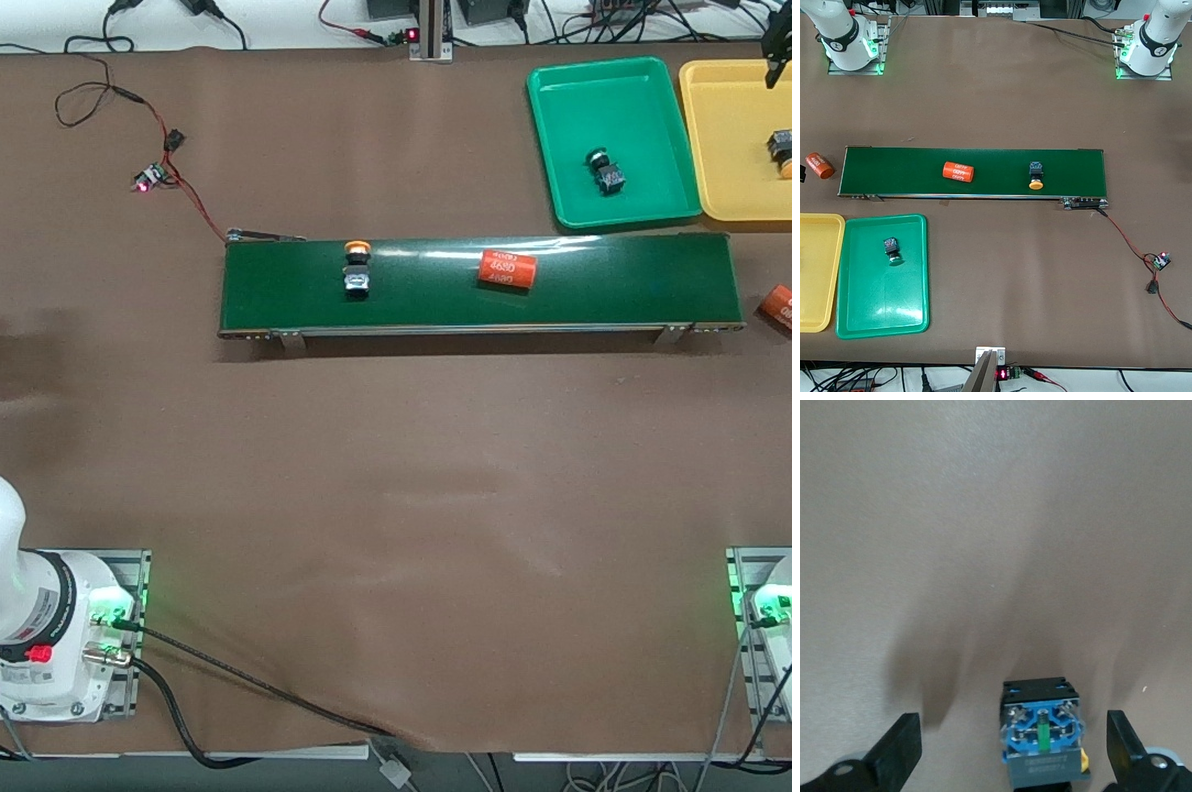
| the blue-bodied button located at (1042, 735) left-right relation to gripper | Right. |
